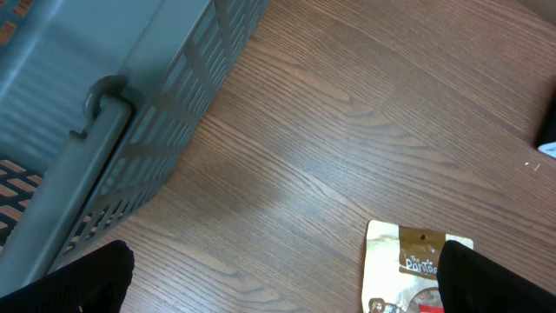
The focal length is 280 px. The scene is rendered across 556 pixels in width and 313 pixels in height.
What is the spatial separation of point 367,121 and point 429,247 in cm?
19.7

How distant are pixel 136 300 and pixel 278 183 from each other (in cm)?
24.4

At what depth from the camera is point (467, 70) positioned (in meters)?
0.41

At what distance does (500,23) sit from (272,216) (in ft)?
1.43

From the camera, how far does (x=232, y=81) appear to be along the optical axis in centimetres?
38.2

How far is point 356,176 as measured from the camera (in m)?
0.39

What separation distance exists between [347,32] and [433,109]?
165mm

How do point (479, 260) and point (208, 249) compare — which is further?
point (208, 249)

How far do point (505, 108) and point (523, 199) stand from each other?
136 mm

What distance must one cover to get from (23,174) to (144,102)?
1.026 feet

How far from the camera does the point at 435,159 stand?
0.40 meters

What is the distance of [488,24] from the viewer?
0.41m

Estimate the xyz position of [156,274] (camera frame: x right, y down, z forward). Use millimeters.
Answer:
(-163, 155, 372)

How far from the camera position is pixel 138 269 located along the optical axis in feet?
1.22

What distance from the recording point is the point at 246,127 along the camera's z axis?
0.38 m

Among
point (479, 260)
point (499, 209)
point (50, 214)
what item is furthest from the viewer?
point (499, 209)

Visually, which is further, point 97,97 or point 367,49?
point 367,49

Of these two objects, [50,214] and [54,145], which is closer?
[50,214]

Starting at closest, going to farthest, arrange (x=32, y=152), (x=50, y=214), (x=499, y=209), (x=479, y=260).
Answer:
1. (x=479, y=260)
2. (x=50, y=214)
3. (x=32, y=152)
4. (x=499, y=209)

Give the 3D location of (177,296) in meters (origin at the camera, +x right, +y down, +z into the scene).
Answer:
(-0.136, 0.184, 0.374)

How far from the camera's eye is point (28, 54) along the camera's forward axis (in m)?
0.34

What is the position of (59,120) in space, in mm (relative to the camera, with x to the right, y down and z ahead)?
(-268, -46, 340)

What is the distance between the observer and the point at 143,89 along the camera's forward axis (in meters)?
0.12
